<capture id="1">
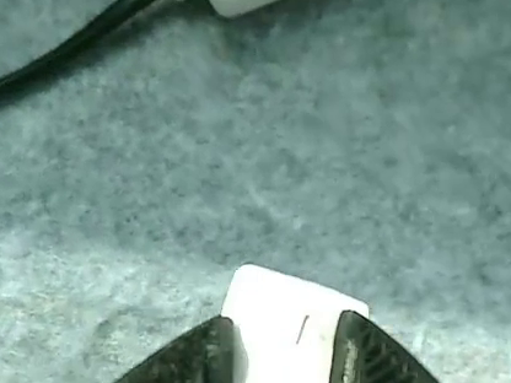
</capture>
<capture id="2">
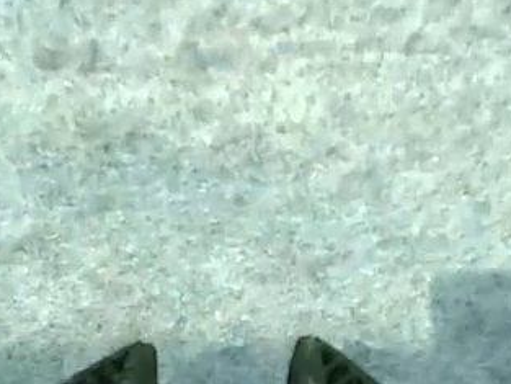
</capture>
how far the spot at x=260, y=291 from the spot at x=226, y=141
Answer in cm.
around 3.2 centimetres
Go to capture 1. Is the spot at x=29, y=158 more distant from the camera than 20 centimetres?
no
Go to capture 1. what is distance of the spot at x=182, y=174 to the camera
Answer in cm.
around 14.2 centimetres
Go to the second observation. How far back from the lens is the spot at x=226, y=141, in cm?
around 14.1 centimetres
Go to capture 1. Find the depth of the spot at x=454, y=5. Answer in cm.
around 13.8 centimetres
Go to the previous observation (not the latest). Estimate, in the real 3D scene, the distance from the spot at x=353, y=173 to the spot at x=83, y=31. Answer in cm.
around 7.5 centimetres
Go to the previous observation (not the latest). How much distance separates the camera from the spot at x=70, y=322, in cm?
around 14.4 centimetres
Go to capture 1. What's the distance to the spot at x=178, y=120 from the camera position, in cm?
around 14.2 centimetres
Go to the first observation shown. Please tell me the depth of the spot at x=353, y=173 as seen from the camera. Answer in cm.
around 13.9 centimetres
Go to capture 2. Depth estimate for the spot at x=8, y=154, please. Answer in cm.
around 14.0 centimetres
